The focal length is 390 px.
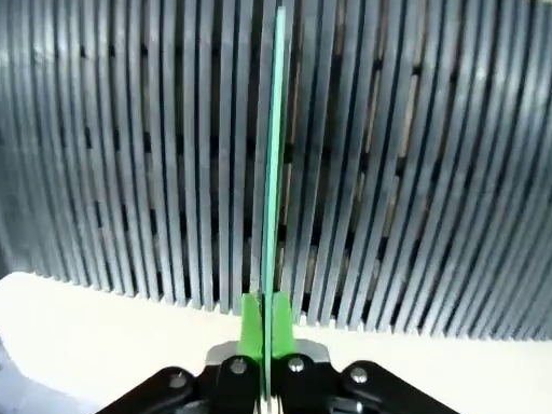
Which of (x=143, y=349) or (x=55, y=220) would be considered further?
(x=143, y=349)

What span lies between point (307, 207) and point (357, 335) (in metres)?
0.085

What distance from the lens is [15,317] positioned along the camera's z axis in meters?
0.260

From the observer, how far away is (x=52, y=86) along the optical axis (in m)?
0.155

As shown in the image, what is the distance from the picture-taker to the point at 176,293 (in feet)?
0.662

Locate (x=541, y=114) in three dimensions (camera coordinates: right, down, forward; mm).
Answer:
(116, -40, 140)

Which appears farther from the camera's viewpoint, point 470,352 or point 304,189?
point 470,352

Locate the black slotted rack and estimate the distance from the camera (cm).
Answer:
(443,162), 15.3 cm

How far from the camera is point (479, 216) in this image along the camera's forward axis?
0.162 m

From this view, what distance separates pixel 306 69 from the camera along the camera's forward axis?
5.68 inches

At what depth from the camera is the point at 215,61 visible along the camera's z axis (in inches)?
5.86

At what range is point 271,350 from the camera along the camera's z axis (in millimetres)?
116

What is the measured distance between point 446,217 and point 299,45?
97 millimetres

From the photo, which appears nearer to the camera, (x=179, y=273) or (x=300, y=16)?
(x=300, y=16)

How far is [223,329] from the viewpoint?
219 mm

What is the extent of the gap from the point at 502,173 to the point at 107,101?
0.582 feet

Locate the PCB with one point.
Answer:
[276, 152]

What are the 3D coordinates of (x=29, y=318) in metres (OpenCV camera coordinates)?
(-0.193, 0.087, 0.255)

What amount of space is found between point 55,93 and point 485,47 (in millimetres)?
187
